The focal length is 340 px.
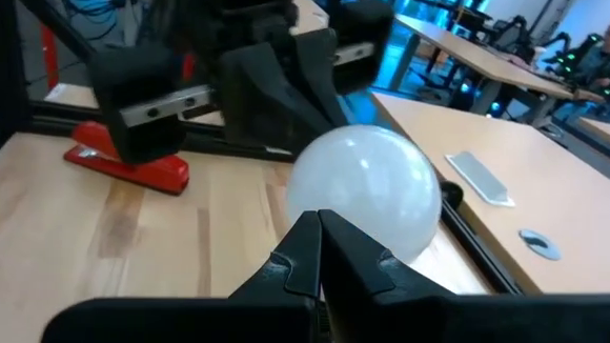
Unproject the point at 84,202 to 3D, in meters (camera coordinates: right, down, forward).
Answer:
(-0.288, 0.040, 0.436)

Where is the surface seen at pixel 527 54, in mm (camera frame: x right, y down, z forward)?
(2142, -1131, 3318)

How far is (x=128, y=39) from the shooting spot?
188.5 centimetres

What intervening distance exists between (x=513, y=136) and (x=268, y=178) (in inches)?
39.12

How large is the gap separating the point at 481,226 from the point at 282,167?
404 millimetres

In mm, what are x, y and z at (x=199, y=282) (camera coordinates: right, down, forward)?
(-123, 129, 397)

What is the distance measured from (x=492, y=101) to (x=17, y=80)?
2988 millimetres

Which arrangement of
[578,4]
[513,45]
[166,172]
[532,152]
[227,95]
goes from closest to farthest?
1. [227,95]
2. [166,172]
3. [532,152]
4. [513,45]
5. [578,4]

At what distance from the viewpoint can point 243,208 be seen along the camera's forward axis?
20.45 inches

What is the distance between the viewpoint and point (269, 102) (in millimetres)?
177

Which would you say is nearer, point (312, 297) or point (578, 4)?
point (312, 297)

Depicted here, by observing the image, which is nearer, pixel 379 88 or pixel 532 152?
pixel 532 152

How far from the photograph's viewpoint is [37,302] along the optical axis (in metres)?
0.326

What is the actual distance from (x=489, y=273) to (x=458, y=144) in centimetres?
50.2

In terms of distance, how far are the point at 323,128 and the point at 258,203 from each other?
38.6cm

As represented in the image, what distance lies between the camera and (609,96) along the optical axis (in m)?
3.070

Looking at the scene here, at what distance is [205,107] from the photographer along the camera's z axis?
7.77 inches

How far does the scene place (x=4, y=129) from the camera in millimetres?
495

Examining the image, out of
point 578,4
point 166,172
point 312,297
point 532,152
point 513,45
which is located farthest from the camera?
point 578,4

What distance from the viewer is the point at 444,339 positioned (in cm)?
4.0

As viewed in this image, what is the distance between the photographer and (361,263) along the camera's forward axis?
0.071m

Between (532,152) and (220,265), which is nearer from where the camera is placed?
(220,265)

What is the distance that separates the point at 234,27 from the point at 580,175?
49.27 inches
